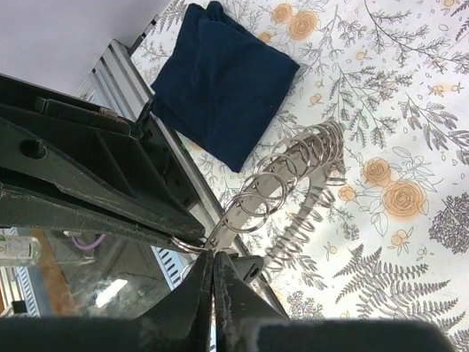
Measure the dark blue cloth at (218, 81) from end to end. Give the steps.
Real size ≈ 16.7 cm
Opposite edges: (182, 133), (251, 35)
Apparent size = sqrt((251 - 182)^2 + (133 - 35)^2) = 120 px
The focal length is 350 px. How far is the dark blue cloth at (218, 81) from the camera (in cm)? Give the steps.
Depth = focal length * real size / apparent size = 350 * 16.7 / 120 = 48.7 cm
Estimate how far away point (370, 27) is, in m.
0.400
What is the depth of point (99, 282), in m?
0.616
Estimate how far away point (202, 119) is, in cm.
49.8
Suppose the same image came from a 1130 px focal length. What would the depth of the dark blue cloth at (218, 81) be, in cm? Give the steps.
Depth = focal length * real size / apparent size = 1130 * 16.7 / 120 = 157.3 cm
